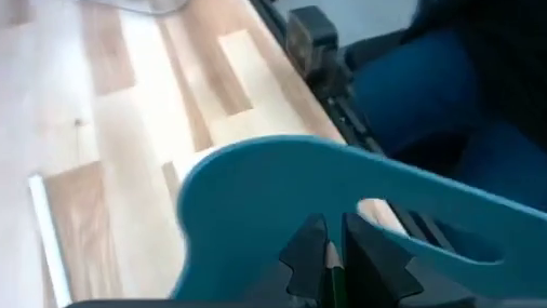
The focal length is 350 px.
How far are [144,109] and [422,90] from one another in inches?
17.34

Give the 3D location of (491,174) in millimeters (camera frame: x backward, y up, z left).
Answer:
(-503, -31, -330)

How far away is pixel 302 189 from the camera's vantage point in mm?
151

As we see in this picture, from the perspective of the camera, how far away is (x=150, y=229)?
0.248 meters

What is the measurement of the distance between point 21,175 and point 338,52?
267 mm

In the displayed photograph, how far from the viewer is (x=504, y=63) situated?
50.8 cm

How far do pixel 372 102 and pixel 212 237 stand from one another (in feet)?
1.621

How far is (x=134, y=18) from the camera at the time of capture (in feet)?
1.303

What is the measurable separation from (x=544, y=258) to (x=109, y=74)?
0.359 metres

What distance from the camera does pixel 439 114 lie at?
565 millimetres

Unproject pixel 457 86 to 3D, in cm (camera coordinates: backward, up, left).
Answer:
(-55.2, 10.9, -30.1)

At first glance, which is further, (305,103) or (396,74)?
(396,74)

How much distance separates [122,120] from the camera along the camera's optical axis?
31.0cm

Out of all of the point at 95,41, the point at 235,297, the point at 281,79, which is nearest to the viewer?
the point at 235,297

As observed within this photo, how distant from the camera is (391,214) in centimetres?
24.0

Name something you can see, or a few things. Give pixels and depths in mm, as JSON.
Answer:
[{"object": "thin green pencil", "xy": [336, 299], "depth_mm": 82}]

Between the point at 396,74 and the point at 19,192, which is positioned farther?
the point at 396,74

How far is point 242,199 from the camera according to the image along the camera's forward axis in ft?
0.489
